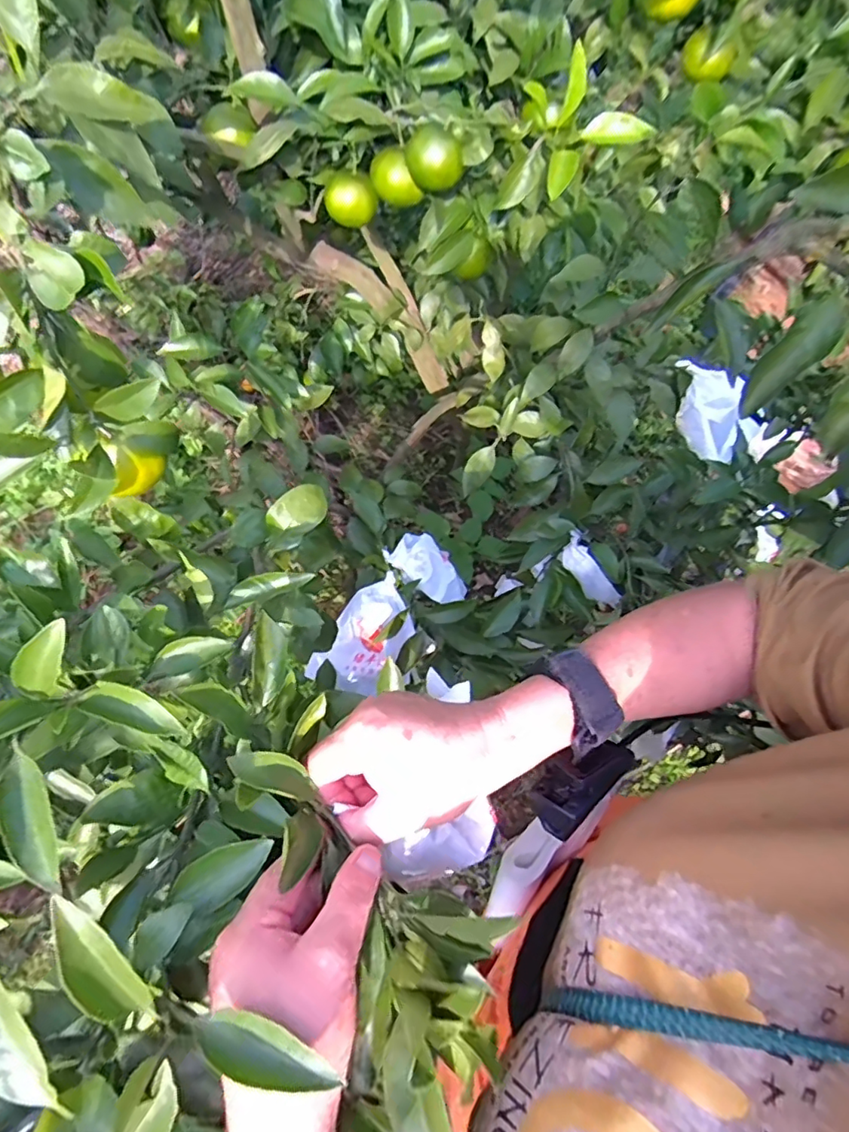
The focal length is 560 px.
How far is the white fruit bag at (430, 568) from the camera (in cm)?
81.3
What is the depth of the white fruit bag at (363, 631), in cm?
76.1
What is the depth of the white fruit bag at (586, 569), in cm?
72.9
